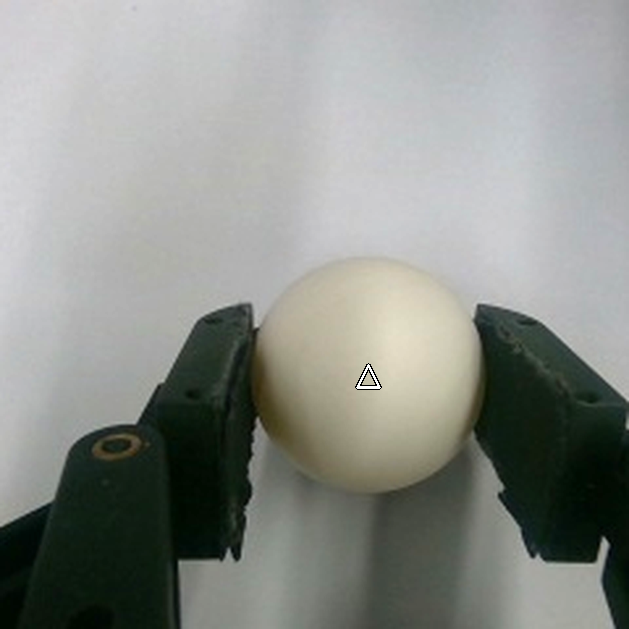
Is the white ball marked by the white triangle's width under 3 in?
yes
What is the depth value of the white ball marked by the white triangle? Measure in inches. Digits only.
3
